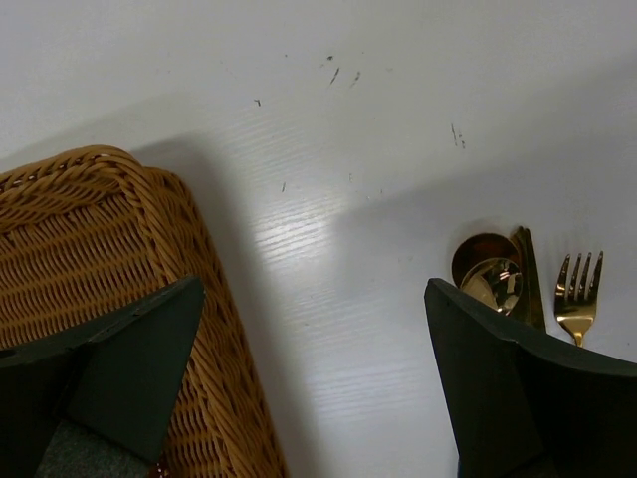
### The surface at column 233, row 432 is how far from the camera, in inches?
About 9.1 in from the camera.

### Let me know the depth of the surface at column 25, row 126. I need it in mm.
Looks like 303 mm.

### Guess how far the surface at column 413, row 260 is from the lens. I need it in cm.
I'd estimate 25.4 cm.

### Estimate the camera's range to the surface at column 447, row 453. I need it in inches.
It's roughly 10.4 in from the lens.

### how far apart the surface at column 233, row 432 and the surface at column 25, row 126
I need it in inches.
approx 11.1 in

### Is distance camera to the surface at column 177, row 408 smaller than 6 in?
No.

